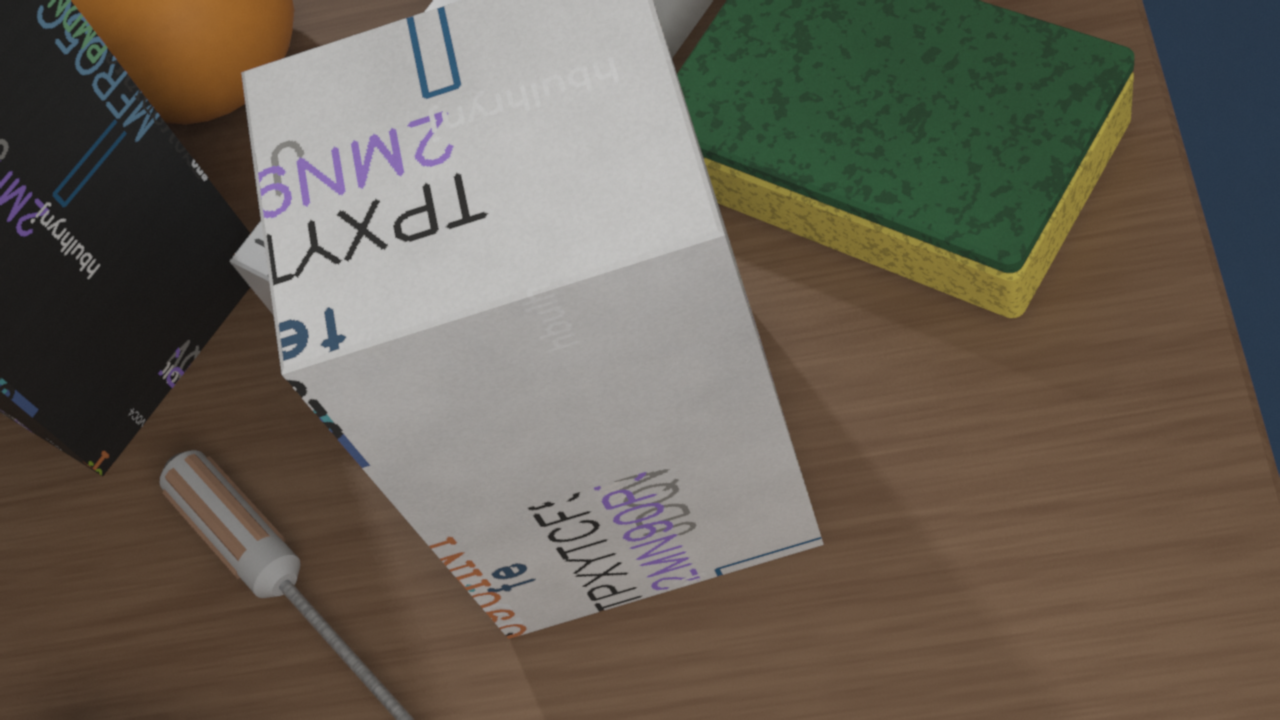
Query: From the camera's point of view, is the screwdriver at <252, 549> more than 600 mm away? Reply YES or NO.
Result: NO.
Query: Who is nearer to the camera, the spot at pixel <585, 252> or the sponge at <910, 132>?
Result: The spot at pixel <585, 252>.
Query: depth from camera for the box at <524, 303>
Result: 268 mm.
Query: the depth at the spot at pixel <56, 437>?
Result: 406 mm.
